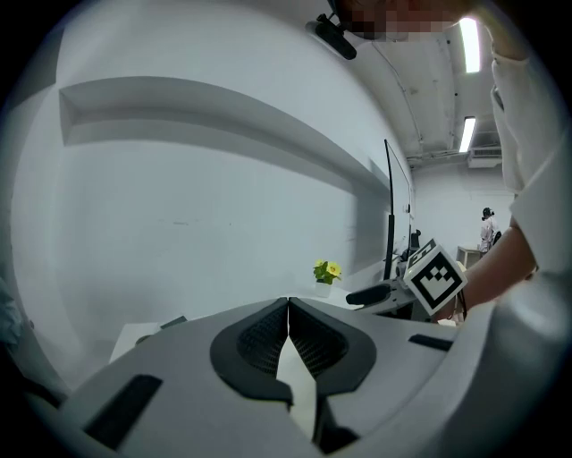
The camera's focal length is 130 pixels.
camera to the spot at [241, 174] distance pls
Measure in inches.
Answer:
20.2 inches
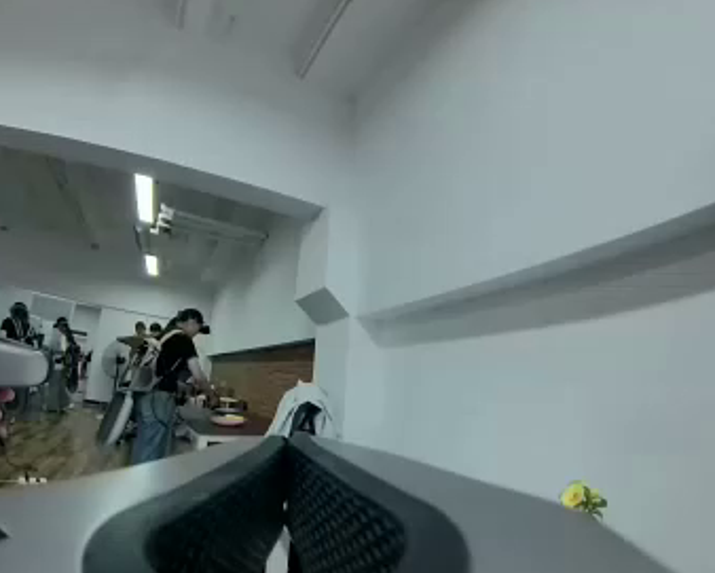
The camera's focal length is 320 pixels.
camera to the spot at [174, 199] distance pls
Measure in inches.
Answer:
139.3 inches
